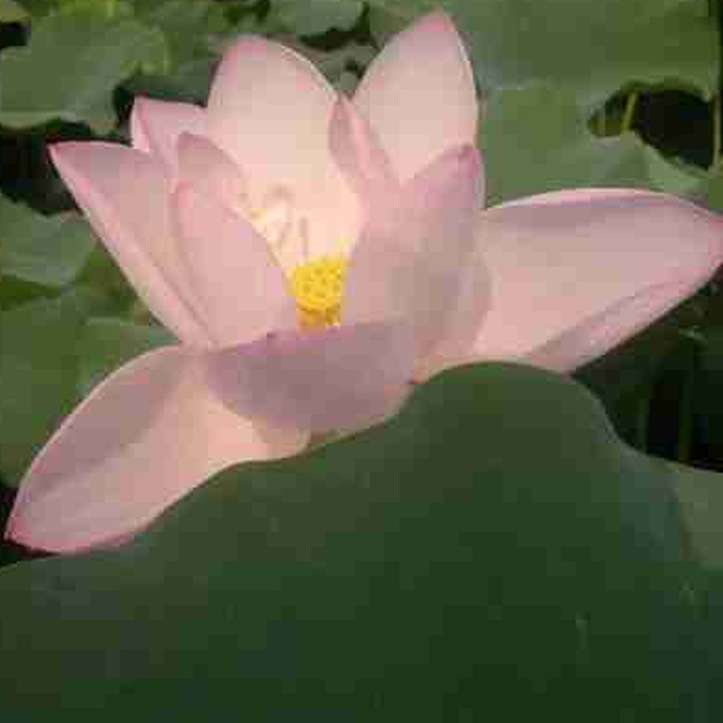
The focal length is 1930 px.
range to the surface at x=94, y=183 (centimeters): 68
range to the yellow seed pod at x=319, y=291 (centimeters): 72
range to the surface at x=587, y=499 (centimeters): 62
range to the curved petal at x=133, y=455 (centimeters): 67
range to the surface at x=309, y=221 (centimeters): 74
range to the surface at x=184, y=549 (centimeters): 62
